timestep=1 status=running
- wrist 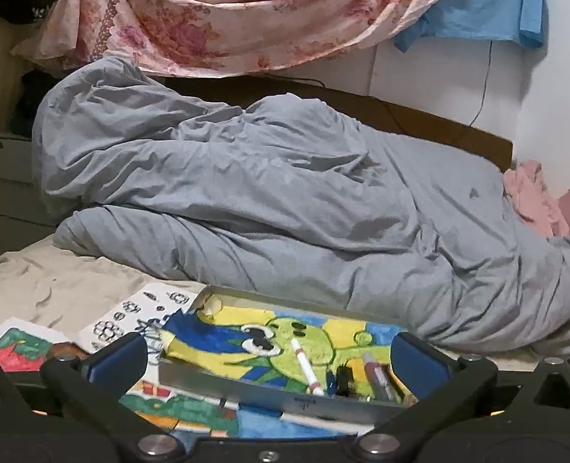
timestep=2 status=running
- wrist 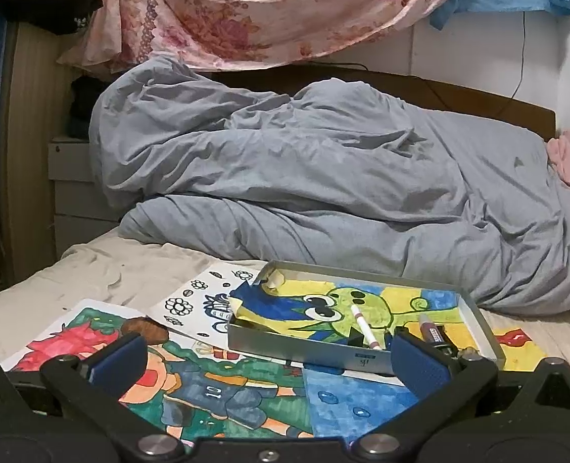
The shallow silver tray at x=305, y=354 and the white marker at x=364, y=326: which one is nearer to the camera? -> The shallow silver tray
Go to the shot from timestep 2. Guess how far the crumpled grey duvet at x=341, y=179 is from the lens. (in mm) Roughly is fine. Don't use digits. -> Seven hundred eleven millimetres
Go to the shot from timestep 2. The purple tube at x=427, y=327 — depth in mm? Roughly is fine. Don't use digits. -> Four hundred eighty-seven millimetres
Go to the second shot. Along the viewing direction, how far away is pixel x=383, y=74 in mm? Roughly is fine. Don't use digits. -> One thousand three hundred forty-eight millimetres
